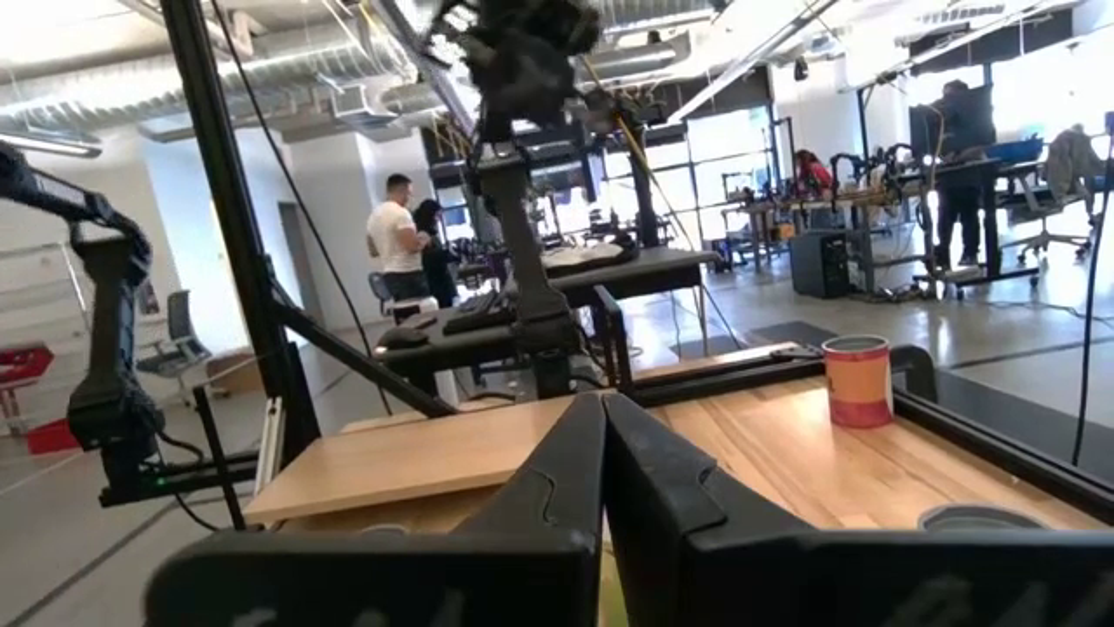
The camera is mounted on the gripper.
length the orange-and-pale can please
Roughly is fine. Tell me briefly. It comes to about 0.10 m.
